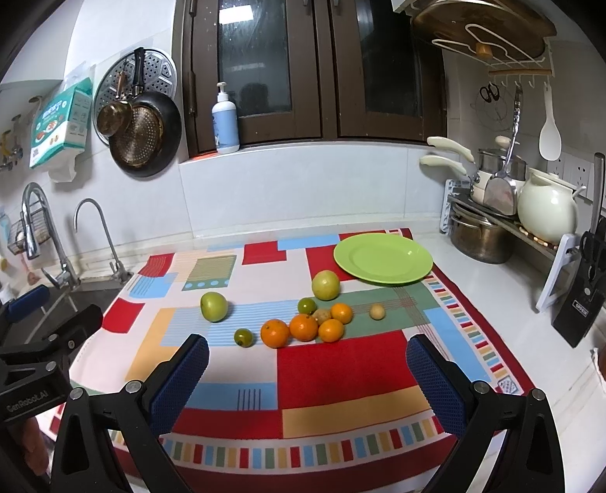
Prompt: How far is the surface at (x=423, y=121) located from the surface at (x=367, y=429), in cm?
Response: 74.8cm.

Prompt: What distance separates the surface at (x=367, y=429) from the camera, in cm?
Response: 19.4cm.

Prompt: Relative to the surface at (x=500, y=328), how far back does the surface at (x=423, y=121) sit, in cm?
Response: 29.3cm.

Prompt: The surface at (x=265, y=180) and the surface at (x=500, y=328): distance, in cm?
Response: 58.8cm.

